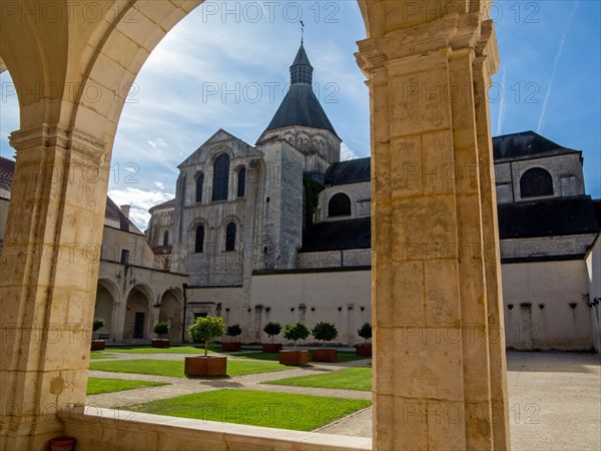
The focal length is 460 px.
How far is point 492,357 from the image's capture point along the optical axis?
2422 mm

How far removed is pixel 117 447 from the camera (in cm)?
351

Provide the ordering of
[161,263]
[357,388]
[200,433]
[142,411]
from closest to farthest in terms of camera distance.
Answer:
[200,433], [142,411], [357,388], [161,263]

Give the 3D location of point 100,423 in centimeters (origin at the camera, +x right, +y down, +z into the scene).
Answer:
(-157, 155, 364)

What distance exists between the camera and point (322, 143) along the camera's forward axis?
38844mm

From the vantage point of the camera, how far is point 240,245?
30.2 metres

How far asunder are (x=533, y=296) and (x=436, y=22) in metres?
20.2

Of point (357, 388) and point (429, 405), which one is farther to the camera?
point (357, 388)

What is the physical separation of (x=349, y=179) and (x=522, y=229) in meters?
12.8

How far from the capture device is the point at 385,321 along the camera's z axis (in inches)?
102

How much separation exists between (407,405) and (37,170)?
3832 mm

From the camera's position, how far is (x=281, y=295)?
2569 centimetres

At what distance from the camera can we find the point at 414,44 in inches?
110

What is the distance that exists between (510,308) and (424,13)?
20.0 metres

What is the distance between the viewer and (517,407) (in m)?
6.60

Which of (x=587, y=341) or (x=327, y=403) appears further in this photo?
(x=587, y=341)

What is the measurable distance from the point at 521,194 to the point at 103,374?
83.5 feet

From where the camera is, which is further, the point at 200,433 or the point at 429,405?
the point at 200,433

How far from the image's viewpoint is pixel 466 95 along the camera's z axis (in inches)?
106

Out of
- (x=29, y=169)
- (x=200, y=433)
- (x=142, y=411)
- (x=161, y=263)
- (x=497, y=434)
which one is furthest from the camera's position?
(x=161, y=263)

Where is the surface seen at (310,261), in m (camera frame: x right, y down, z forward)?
(0.61, 2.29, 29.83)

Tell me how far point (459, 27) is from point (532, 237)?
78.7 ft

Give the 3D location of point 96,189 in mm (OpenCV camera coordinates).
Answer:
(-2004, -350, 4562)
